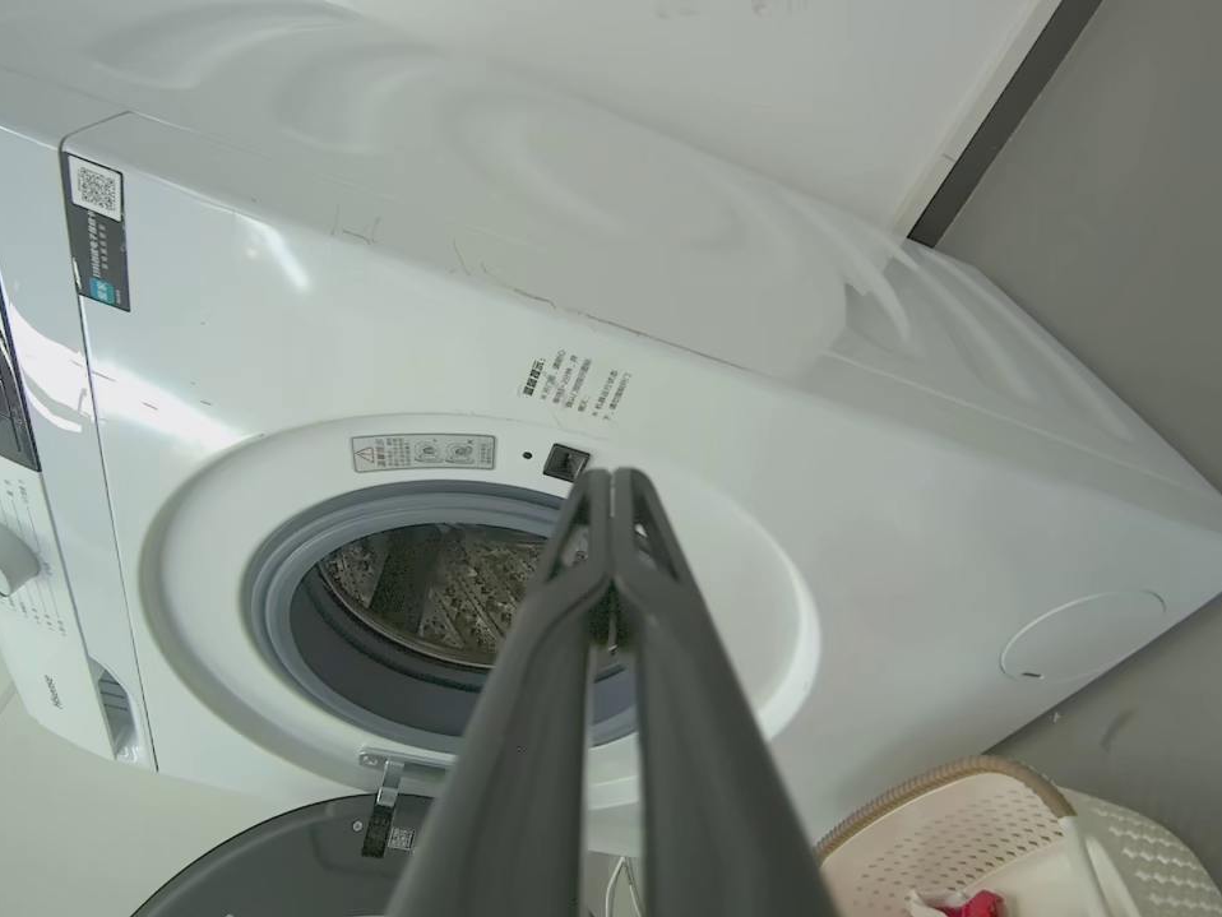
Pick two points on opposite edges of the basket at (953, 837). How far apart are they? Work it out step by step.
Physical size: about 24.0 cm
Edges: (825, 837), (1175, 837)
Apparent size = 1175 - 825 = 350 px
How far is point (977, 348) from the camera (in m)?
0.49
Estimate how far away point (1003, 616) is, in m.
0.42
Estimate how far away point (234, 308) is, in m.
0.28
